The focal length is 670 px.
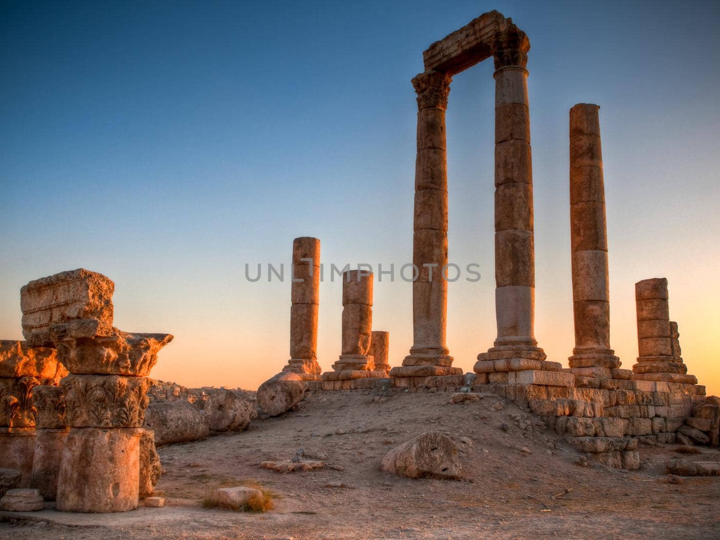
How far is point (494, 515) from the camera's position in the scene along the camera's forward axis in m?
8.44

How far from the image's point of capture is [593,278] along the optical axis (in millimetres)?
18037

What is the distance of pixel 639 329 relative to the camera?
72.7 ft

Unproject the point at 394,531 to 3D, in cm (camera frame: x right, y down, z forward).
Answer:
(38, 286, 730)

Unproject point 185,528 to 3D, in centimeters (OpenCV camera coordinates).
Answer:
(-180, 266, 687)

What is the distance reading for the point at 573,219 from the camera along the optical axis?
740 inches

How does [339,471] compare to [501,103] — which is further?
[501,103]

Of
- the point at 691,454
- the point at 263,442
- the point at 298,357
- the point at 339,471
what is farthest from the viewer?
the point at 298,357

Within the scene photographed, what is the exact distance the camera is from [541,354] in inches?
608

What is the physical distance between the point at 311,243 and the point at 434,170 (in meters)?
6.51

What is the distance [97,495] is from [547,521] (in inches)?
208

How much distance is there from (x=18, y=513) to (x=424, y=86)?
15.1m

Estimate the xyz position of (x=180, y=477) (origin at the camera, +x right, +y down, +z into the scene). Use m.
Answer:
(-2.82, 3.27, 10.54)

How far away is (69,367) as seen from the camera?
26.0 feet

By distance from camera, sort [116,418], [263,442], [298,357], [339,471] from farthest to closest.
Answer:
[298,357] → [263,442] → [339,471] → [116,418]

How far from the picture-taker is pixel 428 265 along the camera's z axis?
18.0 m

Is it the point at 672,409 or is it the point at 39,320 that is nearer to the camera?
the point at 39,320

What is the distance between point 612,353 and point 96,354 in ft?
46.8

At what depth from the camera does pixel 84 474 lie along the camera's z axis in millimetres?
7486

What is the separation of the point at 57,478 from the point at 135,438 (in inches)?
50.0

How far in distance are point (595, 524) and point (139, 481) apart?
18.1 feet

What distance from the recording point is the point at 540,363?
1490 centimetres
